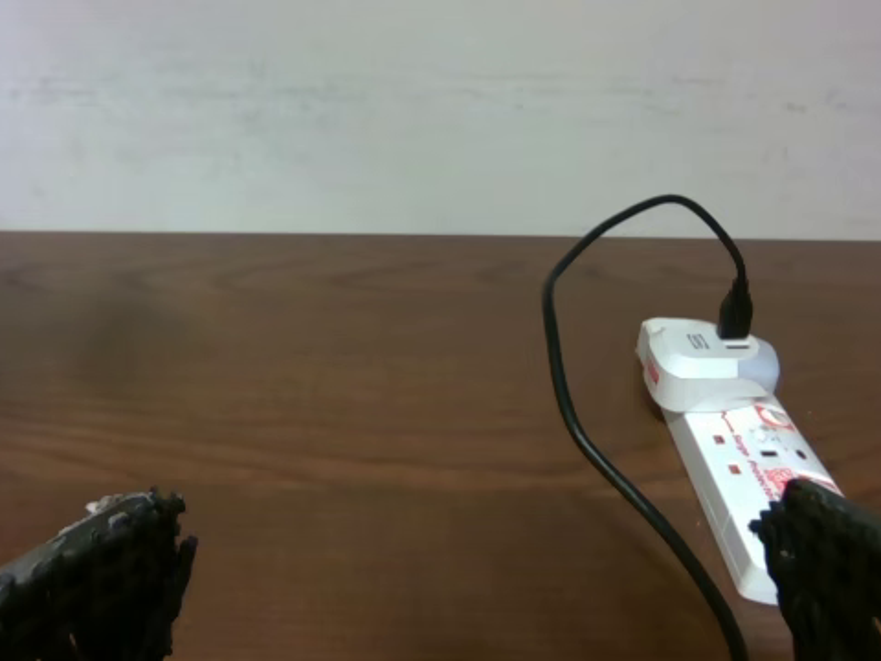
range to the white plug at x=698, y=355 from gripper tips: 27.4 cm.
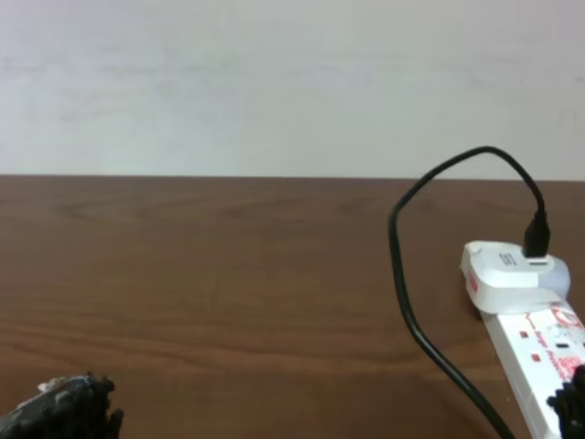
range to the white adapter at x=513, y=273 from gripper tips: 27.4 cm.
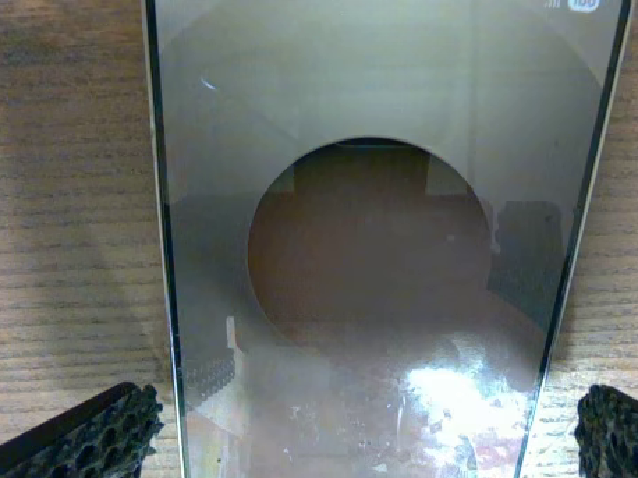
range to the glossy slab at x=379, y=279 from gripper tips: 2.8 cm.
